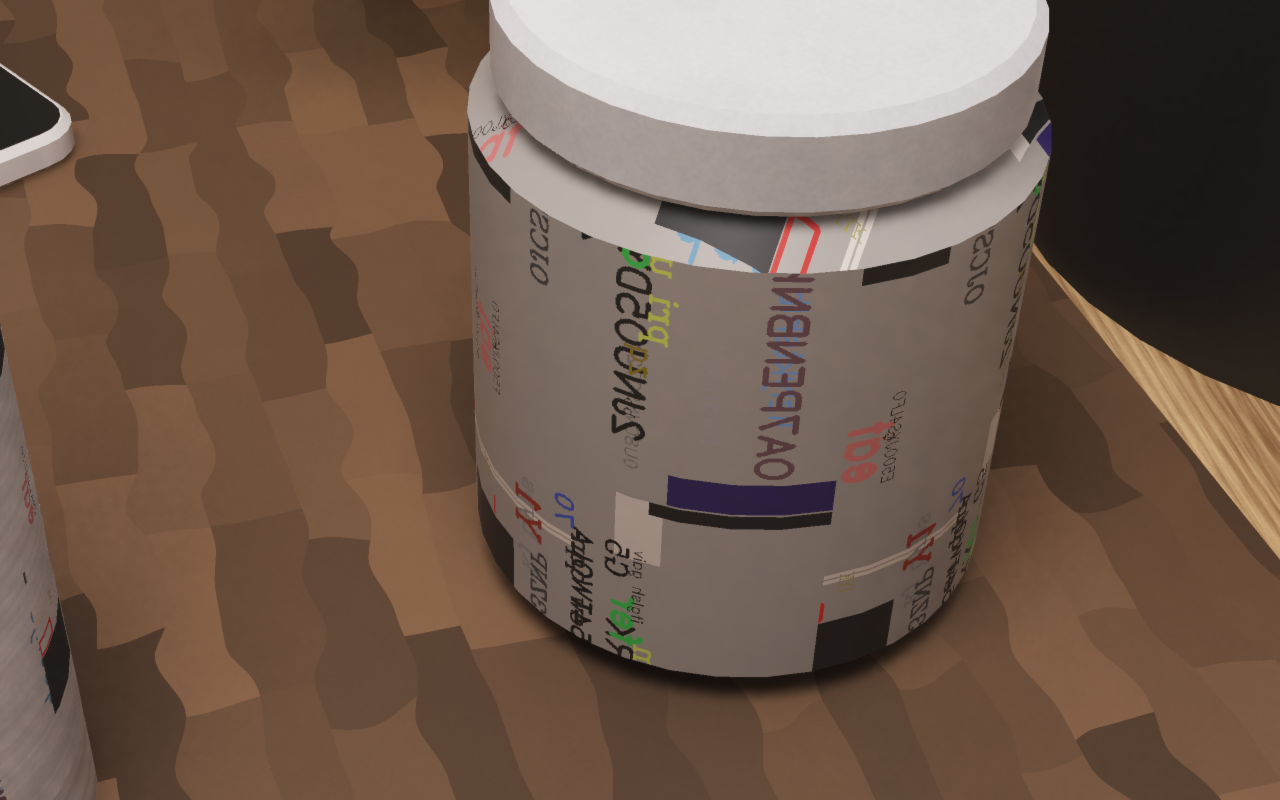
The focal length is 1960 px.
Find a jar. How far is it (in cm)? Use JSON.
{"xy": [747, 312], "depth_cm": 25.1}
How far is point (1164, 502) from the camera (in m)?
0.337
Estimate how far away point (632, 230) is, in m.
0.250
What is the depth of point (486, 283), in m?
0.280
